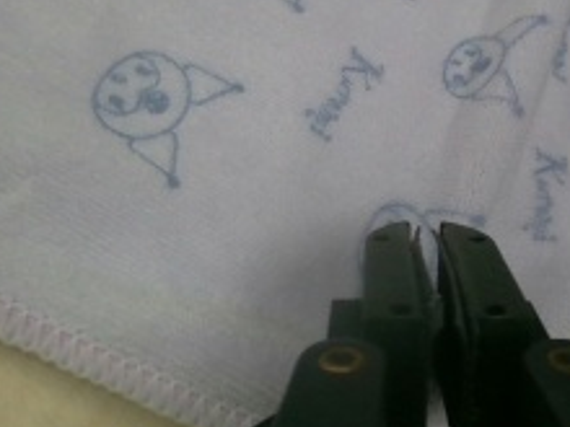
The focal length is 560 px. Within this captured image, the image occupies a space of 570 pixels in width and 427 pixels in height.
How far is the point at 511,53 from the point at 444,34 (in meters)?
0.022

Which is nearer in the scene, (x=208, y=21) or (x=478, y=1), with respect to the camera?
(x=208, y=21)

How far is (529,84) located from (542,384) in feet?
0.406

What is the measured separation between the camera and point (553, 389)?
60 millimetres

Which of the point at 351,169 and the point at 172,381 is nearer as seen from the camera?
the point at 172,381

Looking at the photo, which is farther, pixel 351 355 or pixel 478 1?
pixel 478 1

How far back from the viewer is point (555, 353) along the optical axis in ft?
0.220

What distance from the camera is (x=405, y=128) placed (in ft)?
0.489

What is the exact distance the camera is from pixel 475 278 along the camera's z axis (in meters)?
0.084

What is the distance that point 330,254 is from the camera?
128 mm

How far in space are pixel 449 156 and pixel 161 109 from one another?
7.4 centimetres

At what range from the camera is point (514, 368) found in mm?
72

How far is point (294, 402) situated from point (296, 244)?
6.4cm

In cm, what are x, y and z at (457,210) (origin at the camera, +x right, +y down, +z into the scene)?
(4.4, -0.1, 13.9)

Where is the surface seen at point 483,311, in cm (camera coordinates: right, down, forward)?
(2.8, 1.4, 7.5)

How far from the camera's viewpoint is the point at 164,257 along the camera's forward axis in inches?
4.58

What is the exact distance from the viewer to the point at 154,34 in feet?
0.439
